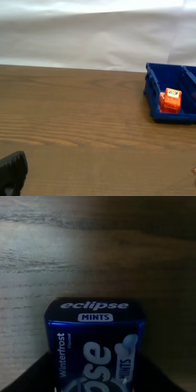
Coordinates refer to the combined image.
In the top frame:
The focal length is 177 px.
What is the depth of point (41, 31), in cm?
56.0
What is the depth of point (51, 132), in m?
0.35
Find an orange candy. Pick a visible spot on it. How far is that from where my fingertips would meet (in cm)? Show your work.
Where the fingertips would meet: at (108, 163), depth ≈ 9.6 cm
Orange candy: at (170, 101), depth ≈ 39.1 cm
Forward = object depth - fingertip depth = 39.1 - 9.6 = 29.5 cm
Right of the fingertips ≈ 13.8 cm
Down from the fingertips ≈ -3.0 cm
Straight-line distance = √(forward² + right² + down²) = √(29.5² + 13.8² + (-3.0)²) = 32.7 cm
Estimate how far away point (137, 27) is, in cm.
54.2
